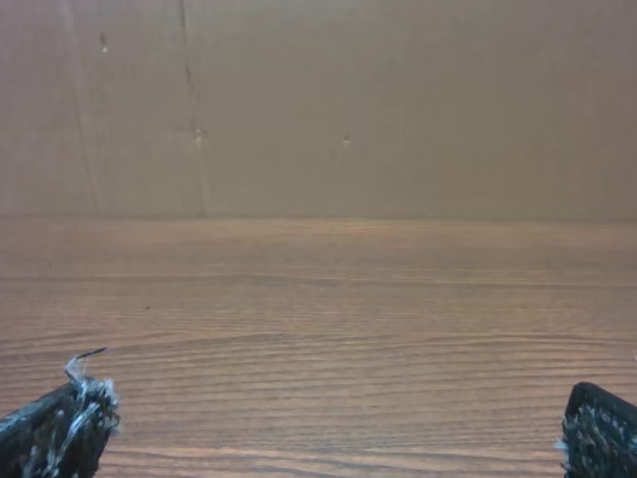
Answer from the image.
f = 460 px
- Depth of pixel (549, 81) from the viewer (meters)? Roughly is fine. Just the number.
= 0.54
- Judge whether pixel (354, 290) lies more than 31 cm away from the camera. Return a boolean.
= true
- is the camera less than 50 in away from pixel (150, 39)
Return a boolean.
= true
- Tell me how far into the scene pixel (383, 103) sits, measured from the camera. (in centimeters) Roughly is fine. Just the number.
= 56
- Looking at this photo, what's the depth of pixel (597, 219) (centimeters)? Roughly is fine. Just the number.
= 60
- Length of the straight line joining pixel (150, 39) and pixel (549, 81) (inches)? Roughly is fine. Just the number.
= 19
